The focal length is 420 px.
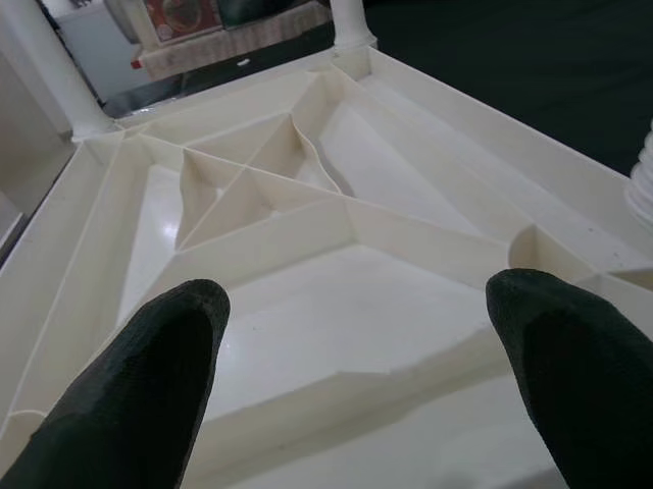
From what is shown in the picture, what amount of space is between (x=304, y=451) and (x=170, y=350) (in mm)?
79

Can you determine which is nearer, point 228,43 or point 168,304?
point 168,304

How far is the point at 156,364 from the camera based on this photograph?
0.068 metres

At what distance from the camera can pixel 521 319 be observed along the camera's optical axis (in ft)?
0.283

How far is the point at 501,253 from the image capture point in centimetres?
15.3

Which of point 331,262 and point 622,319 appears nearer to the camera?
point 622,319

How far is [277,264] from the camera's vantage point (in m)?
0.215

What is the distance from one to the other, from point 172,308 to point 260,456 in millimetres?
79

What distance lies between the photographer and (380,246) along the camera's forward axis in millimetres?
204

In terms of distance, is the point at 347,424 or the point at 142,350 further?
the point at 347,424

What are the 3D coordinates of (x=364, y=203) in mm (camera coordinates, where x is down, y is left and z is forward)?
(-21, -17, 202)

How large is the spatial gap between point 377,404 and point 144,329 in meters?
0.088

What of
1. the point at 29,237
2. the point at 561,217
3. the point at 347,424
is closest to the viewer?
the point at 347,424

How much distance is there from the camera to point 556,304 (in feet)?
0.252

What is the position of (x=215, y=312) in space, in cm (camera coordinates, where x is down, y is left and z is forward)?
(1.5, 2.5, 9.1)

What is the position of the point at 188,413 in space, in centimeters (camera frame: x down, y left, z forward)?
(3.0, 2.6, 7.5)

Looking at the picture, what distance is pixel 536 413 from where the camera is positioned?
0.267ft

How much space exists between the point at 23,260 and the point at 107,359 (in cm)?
21.4

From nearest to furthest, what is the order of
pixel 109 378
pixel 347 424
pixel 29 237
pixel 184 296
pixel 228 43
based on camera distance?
pixel 109 378
pixel 184 296
pixel 347 424
pixel 29 237
pixel 228 43

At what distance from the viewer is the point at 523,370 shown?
85mm

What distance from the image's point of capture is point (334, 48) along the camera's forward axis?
49.2cm

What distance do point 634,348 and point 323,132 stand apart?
1.021 feet

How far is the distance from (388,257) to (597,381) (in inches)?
5.31
